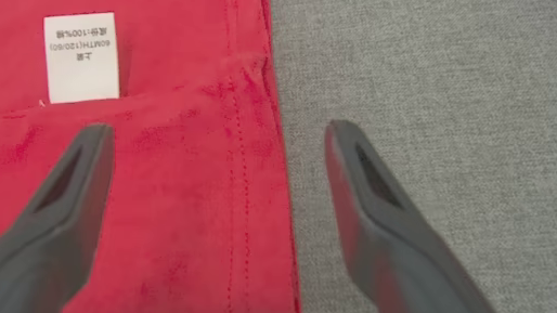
[request] closest to cam between the point at (x=267, y=237) and the point at (x=25, y=73)?
[reply] The point at (x=267, y=237).
[request] Are the camera and the point at (x=89, y=308) separated by more than 10 cm?
[reply] Yep.
[request] Depth estimate for the point at (x=284, y=92), please.
[reply] 19.7 cm.
[request] Where along the depth axis is the point at (x=443, y=186), counting from the camera?
[reply] 17.6 cm.
[request] does the point at (x=301, y=22) exceed 10 cm in distance from the camera
[reply] Yep.
[request] Depth of the point at (x=220, y=54) from the viewer?
[reply] 20.2 cm.
